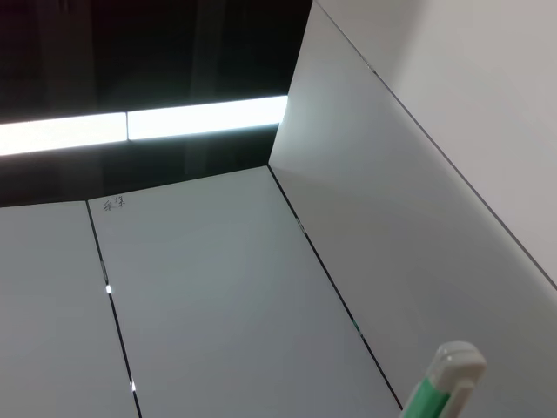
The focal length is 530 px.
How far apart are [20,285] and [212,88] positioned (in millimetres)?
2374

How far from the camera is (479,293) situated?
0.685 meters

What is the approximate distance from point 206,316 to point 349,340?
0.850 feet

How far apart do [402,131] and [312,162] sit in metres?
0.287

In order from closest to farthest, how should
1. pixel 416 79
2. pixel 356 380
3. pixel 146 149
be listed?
pixel 416 79 < pixel 356 380 < pixel 146 149

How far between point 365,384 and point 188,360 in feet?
0.993

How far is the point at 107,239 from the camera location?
3.282 feet

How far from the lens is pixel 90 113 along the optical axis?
2.649 meters

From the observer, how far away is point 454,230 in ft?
2.324

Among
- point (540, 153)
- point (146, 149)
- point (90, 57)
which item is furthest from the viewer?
point (146, 149)

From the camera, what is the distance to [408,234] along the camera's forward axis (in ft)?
2.615

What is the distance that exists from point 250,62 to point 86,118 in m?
1.019

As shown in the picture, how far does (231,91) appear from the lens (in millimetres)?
3238

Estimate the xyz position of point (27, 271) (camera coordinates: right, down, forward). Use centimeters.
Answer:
(-44.8, 10.6, 92.7)

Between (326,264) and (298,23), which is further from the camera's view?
(298,23)

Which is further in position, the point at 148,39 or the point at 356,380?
the point at 148,39

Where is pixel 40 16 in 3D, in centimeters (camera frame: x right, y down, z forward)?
(-115.4, -91.6, 251.6)

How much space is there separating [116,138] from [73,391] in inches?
84.65

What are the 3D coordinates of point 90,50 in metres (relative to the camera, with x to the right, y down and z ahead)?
(-0.991, -0.817, 2.723)

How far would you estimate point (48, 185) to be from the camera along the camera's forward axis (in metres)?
3.148

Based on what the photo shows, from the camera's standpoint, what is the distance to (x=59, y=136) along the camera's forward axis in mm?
2653

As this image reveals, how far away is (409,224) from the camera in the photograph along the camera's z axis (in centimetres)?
79.1
